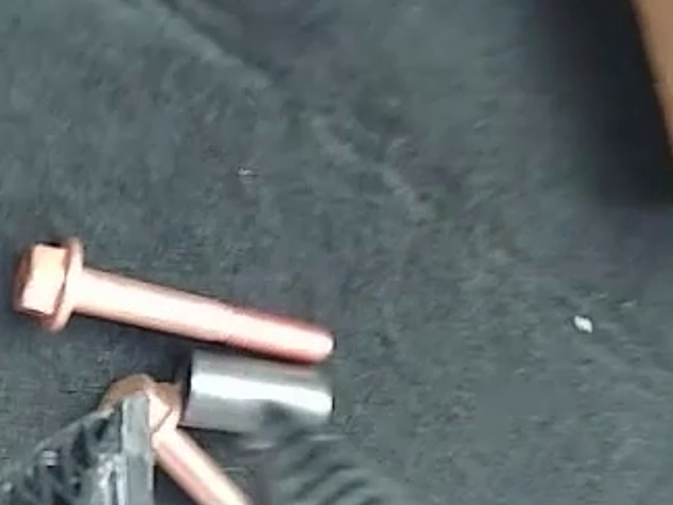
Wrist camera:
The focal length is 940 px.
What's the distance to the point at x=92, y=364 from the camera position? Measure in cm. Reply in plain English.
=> The point at x=92, y=364 appears at a camera distance of 21.6 centimetres.
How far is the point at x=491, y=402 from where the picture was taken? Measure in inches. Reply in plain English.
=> The depth of the point at x=491, y=402 is 9.8 inches.
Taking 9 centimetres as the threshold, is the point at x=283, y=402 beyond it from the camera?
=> yes
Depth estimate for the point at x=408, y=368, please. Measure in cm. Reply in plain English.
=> The point at x=408, y=368 is at a depth of 24.1 centimetres.
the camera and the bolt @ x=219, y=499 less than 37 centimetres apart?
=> yes
